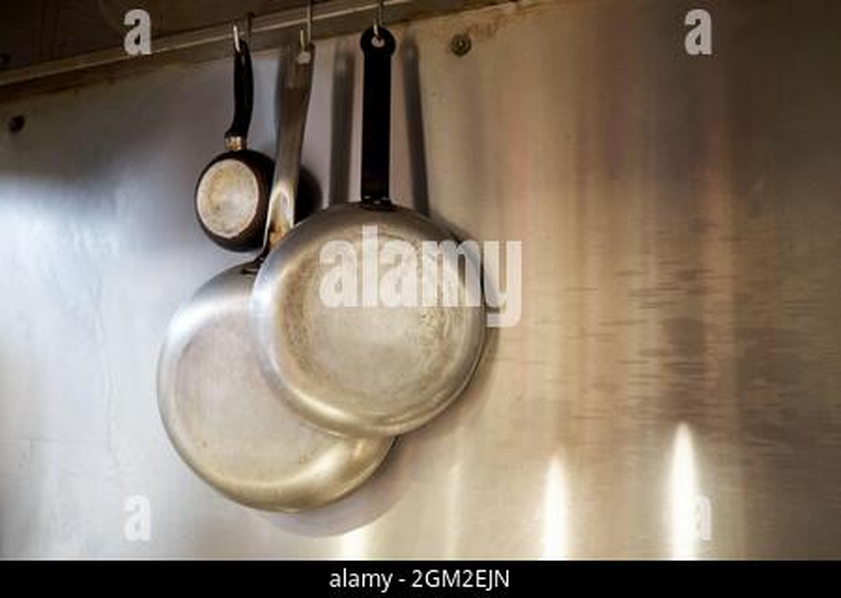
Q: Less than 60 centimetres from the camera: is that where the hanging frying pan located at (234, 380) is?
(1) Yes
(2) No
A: 2
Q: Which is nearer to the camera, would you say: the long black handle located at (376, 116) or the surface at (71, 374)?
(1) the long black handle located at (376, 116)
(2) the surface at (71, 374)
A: 1
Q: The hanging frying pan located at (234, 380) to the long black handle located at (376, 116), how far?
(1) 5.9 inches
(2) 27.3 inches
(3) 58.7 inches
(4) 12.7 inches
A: 4
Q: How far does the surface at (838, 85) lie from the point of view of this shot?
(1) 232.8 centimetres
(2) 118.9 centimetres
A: 2
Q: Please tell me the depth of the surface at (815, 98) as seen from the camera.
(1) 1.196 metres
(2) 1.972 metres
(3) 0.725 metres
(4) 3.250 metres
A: 1
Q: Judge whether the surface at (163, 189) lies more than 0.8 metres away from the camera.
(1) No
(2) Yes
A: 2
